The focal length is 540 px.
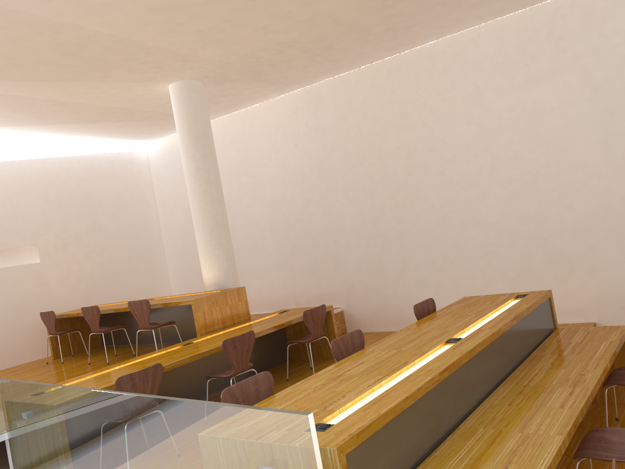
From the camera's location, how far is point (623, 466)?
10.7 ft

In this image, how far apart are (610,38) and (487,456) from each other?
4.62 m

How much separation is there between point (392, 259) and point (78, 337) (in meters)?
4.60

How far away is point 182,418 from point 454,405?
4.52ft

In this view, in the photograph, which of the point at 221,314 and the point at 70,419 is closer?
the point at 70,419

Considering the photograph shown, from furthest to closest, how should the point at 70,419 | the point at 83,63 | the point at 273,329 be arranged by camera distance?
the point at 83,63
the point at 273,329
the point at 70,419

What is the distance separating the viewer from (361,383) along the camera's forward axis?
9.03 feet

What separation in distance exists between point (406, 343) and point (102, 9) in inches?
147

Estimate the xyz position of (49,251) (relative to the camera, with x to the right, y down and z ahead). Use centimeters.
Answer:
(-396, 25, 814)

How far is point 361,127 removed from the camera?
707 cm

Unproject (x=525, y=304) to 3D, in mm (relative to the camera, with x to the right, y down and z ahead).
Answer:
(1601, 526, 4075)

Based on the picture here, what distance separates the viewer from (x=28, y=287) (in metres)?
7.83

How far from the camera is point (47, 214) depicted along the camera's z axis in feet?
26.9

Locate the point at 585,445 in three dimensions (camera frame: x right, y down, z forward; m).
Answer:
(1.43, 1.11, 2.84)

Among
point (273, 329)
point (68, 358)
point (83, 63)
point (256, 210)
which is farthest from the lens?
point (256, 210)

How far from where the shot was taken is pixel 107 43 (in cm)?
529

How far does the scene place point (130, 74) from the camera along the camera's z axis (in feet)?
20.0

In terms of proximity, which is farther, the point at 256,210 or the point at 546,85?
the point at 256,210

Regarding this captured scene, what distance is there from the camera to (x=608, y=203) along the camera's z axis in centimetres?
544

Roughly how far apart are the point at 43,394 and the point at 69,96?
14.0 ft

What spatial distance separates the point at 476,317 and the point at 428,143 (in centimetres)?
312

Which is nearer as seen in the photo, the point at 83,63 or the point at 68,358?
the point at 83,63

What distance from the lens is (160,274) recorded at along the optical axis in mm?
9642
